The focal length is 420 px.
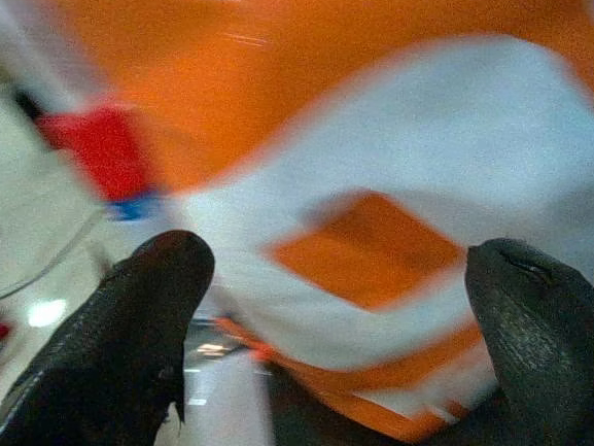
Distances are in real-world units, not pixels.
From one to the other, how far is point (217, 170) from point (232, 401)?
22.2 cm

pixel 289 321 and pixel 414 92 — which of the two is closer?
pixel 414 92

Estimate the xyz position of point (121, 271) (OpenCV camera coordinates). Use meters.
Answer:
(-0.031, 0.009, 0.075)

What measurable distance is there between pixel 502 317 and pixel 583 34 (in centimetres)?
9.8

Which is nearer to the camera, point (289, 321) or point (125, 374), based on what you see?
point (125, 374)

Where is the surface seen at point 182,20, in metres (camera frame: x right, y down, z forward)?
(-0.032, -0.056, 0.115)

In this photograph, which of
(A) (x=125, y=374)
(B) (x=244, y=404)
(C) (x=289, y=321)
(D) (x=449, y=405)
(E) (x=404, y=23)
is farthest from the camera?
(B) (x=244, y=404)

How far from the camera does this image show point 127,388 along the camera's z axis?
63mm

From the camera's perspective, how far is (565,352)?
0.065 m

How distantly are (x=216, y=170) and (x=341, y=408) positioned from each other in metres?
0.162

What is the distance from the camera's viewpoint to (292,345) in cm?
19.8

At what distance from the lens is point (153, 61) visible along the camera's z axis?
127mm

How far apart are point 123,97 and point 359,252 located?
100mm

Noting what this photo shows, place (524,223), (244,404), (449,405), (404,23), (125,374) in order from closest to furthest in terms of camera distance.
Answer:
(125,374), (404,23), (524,223), (449,405), (244,404)

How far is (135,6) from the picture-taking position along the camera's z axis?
0.385ft

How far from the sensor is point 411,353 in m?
0.195

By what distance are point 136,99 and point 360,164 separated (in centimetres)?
7.8

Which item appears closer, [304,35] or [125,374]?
[125,374]

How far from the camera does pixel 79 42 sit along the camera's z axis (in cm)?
13.4

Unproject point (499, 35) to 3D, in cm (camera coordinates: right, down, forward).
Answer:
(5.8, -5.3, 11.7)

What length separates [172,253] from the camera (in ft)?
0.280

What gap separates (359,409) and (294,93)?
184 mm

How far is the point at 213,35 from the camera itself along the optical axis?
0.377ft
